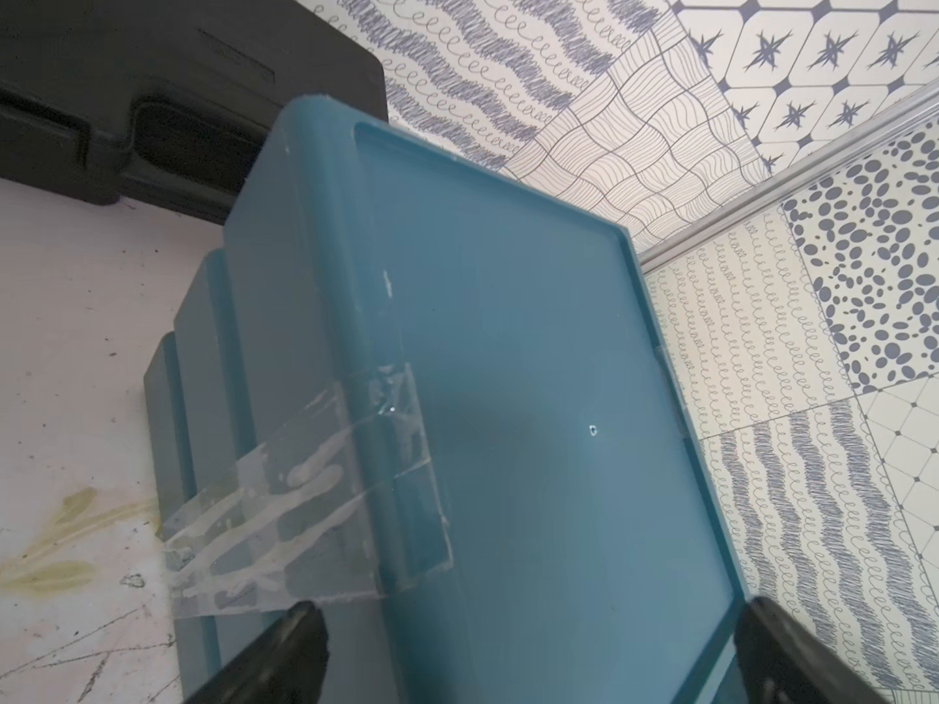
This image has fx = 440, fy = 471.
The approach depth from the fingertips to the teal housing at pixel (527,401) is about 64 millimetres.
